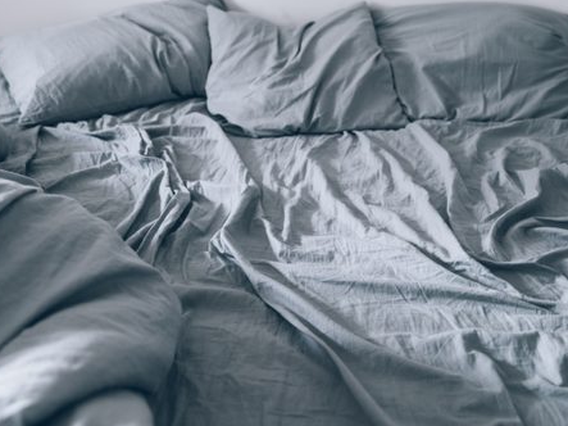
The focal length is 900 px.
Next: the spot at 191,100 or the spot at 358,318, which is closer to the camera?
the spot at 358,318
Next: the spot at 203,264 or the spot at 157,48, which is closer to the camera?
the spot at 203,264
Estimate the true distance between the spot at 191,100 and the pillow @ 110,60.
approx. 0.25 m
